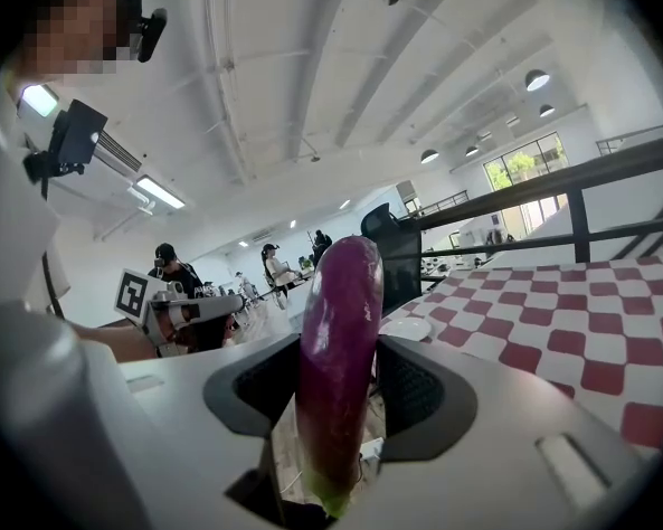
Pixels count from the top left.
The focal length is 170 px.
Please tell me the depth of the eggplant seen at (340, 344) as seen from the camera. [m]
0.082 m
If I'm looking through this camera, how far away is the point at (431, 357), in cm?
6.3 cm
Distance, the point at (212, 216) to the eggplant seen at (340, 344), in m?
4.822 m
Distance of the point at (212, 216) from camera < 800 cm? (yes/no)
yes
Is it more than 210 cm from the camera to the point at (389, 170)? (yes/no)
yes
